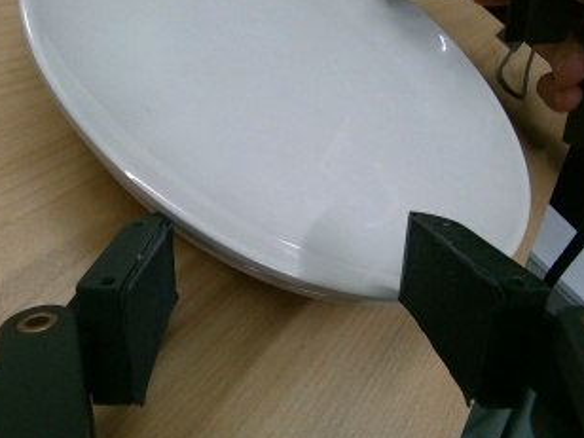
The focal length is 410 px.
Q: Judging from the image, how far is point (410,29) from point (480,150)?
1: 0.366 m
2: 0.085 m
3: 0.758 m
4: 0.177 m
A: 2: 0.085 m
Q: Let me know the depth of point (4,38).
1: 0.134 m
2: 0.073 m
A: 1: 0.134 m
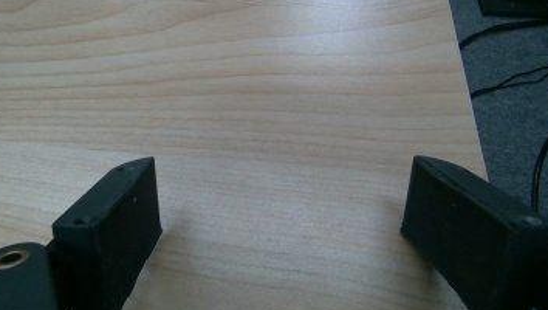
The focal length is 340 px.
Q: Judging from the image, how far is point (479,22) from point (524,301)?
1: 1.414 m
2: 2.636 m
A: 1: 1.414 m
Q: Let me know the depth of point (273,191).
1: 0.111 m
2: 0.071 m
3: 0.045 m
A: 1: 0.111 m
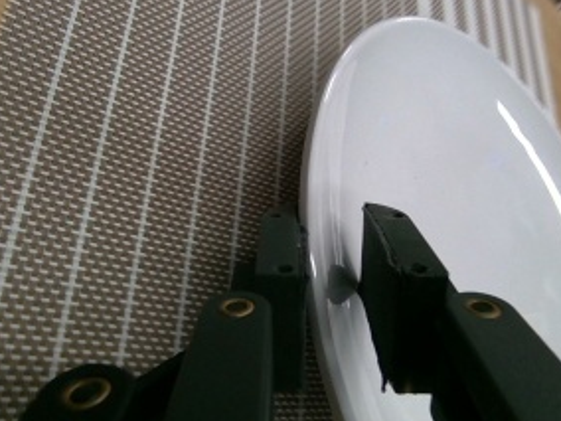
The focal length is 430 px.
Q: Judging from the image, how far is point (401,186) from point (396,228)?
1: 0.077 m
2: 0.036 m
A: 1: 0.077 m
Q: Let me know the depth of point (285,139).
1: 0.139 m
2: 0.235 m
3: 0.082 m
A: 1: 0.139 m
